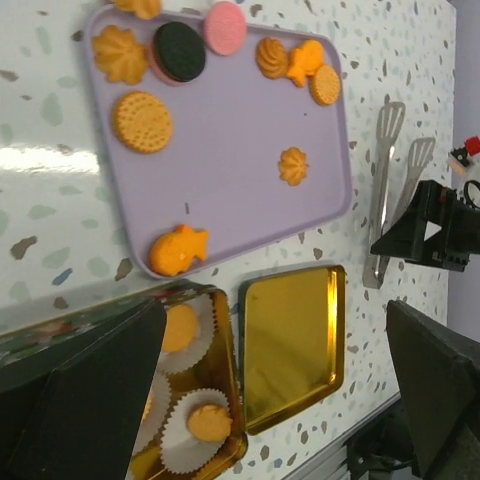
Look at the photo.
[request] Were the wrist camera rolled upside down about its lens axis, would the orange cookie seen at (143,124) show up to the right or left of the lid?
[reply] right
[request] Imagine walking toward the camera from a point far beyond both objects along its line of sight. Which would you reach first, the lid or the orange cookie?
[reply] the lid
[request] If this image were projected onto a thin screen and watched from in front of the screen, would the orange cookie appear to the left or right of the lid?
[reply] left
